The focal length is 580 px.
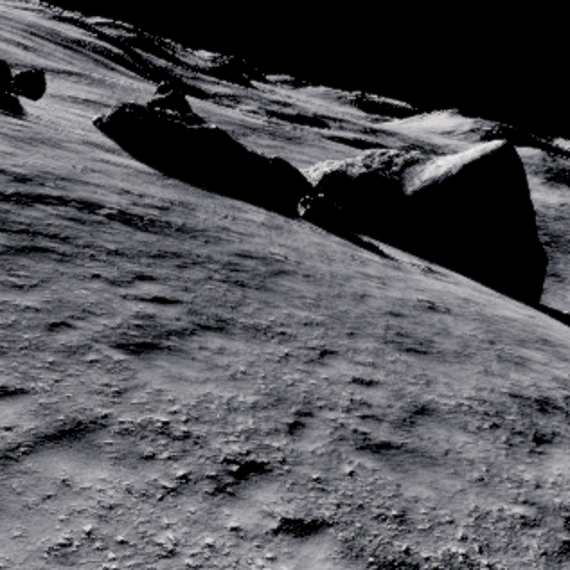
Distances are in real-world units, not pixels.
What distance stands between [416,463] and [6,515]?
213 inches

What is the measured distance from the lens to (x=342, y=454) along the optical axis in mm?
8099

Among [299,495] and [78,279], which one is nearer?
[299,495]

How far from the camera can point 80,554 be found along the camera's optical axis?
216 inches

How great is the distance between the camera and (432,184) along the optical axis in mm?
27436

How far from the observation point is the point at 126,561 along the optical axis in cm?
554

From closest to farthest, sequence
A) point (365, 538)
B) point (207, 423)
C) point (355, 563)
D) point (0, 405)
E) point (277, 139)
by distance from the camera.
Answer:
point (355, 563)
point (365, 538)
point (0, 405)
point (207, 423)
point (277, 139)

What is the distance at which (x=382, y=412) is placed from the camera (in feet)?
31.1

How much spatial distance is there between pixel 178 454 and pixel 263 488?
1.14m

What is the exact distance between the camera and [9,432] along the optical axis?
22.3ft

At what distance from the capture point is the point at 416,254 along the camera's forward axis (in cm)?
2589

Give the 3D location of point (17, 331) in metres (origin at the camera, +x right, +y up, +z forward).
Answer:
(-4.04, -0.72, 8.83)

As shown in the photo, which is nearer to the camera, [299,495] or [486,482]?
[299,495]

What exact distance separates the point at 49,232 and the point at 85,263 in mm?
1623

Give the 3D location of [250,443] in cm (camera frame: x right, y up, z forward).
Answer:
(-45, -216, 778)

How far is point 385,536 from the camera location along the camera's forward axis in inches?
267

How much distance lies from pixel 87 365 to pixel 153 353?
1.14 m

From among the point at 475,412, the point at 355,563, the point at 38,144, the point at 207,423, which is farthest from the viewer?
the point at 38,144

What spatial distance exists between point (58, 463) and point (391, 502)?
4.11m

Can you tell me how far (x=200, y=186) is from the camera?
22.3m

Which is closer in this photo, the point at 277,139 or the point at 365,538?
the point at 365,538

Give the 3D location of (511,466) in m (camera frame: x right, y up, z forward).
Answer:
(3.62, -2.91, 9.00)

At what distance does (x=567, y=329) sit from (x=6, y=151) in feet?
62.7
